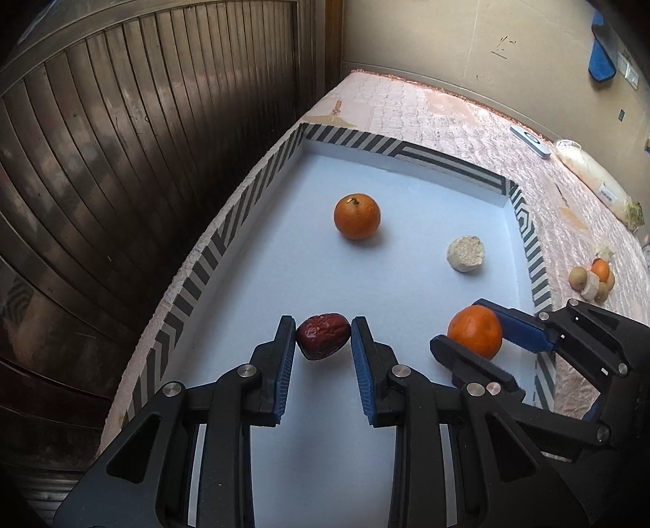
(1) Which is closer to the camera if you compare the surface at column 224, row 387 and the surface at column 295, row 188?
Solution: surface at column 224, row 387
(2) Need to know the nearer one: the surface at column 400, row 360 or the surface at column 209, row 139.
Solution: surface at column 400, row 360
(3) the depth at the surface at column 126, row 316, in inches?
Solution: 8.8
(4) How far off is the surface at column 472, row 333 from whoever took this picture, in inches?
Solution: 4.3
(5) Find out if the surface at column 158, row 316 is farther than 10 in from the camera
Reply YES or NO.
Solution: NO.
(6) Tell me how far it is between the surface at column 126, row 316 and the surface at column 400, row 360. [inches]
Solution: 11.3
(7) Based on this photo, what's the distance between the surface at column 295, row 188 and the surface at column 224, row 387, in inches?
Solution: 7.0
